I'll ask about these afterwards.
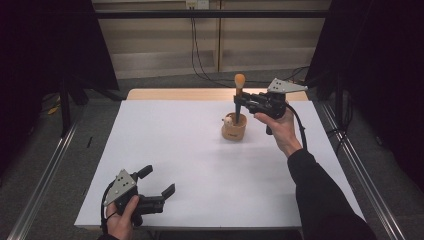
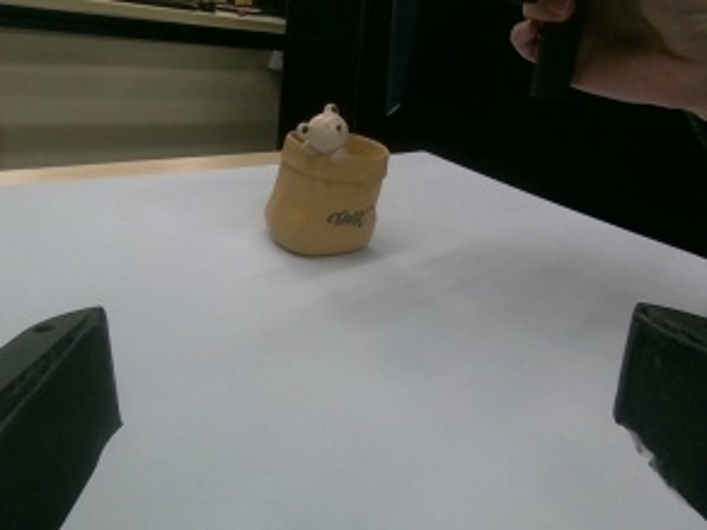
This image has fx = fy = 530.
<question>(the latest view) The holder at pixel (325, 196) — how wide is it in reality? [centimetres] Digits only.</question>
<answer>7.5</answer>
